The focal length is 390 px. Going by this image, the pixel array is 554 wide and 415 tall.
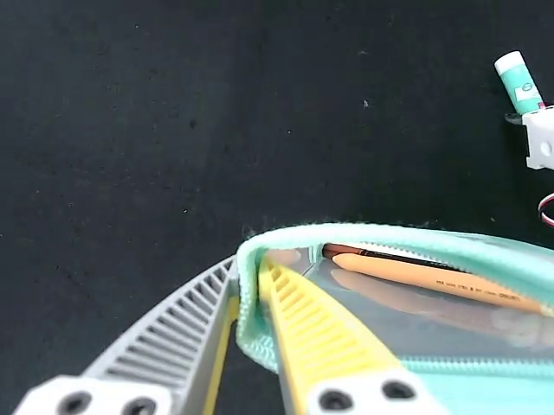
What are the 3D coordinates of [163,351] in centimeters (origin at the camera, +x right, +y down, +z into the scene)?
(-2.4, 3.4, 9.0)

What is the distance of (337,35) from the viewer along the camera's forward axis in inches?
13.77

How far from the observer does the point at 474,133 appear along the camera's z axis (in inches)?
13.08

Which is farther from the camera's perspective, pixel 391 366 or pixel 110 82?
pixel 110 82

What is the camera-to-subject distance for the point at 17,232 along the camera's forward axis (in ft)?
1.031

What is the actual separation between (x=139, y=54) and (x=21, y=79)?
104 millimetres

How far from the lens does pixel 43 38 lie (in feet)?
1.142

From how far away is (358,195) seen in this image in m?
0.321

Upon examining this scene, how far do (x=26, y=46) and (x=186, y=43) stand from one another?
0.141 meters

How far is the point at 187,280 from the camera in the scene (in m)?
0.306

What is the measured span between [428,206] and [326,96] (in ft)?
0.410

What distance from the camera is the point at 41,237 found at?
1.027 feet

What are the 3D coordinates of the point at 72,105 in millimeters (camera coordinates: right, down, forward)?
(-166, -82, 335)

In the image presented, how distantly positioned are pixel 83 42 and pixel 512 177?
383mm

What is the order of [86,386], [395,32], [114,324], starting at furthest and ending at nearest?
[395,32] → [114,324] → [86,386]

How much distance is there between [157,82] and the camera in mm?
340

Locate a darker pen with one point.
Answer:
(380, 256)

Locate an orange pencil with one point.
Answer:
[433, 277]

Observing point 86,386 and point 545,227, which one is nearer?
point 86,386
